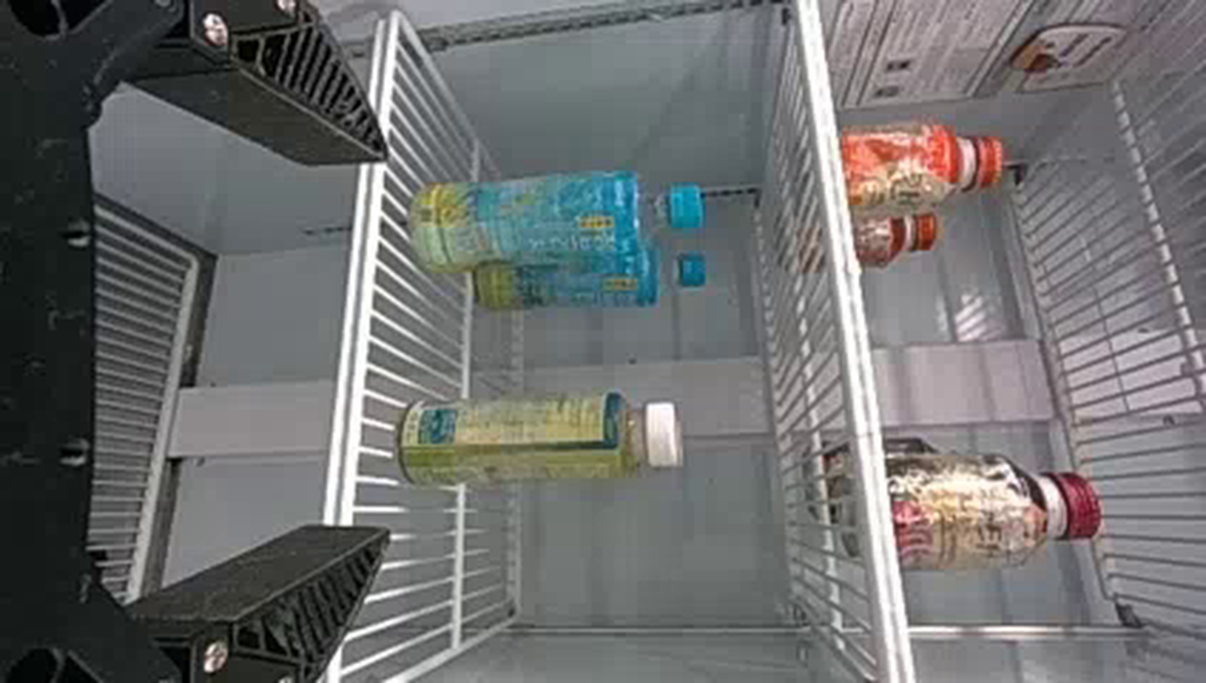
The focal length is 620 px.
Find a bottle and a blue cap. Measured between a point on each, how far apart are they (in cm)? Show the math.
Bottle: at (558, 436), depth ≈ 39.8 cm
Blue cap: at (684, 197), depth ≈ 43.4 cm
Offset in the image plane ≈ 18.3 cm
Depth offset = 43.4 − 39.8 = 3.6 cm
Distance = √(offset in the image plane² + depth offset²) = √(18.3² + 3.6²) = 18.7 cm
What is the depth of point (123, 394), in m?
0.712
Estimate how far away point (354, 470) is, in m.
0.348
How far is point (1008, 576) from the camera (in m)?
0.596
